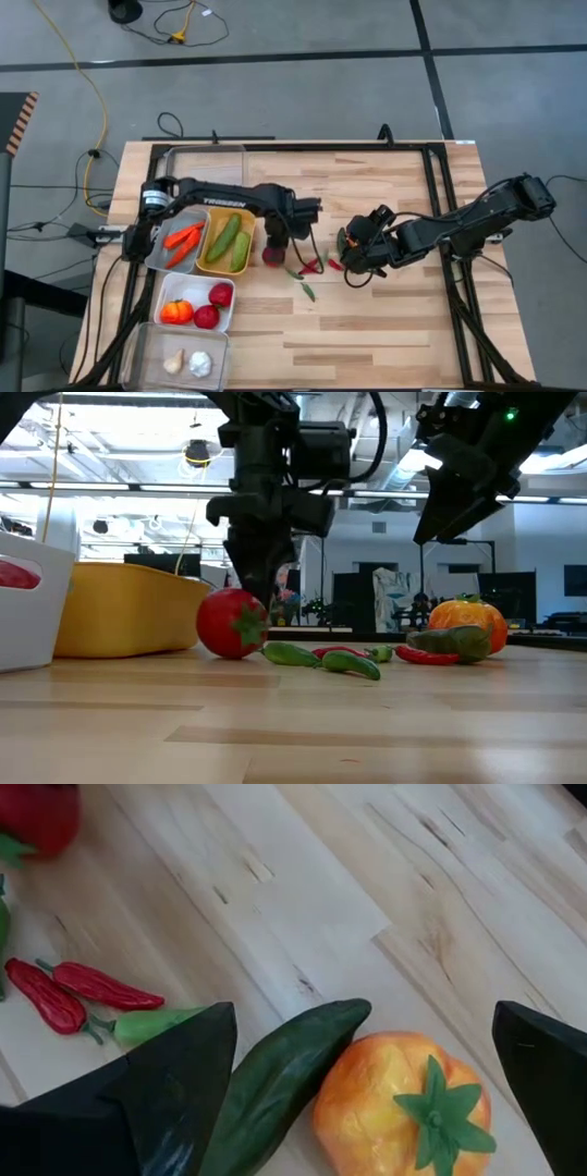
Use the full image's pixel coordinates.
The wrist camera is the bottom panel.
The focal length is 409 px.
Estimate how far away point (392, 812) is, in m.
0.311
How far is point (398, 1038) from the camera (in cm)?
19.1
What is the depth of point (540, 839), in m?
0.332
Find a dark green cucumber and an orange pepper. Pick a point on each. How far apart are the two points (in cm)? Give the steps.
Dark green cucumber: at (285, 1075), depth ≈ 19.9 cm
Orange pepper: at (404, 1099), depth ≈ 16.5 cm
Difference in the image plane ≈ 5.2 cm
Depth difference = 19.9 − 16.5 = 3.4 cm
Straight-line distance = √(difference in the image plane² + depth difference²) = √(5.2² + 3.4²) = 6.2 cm
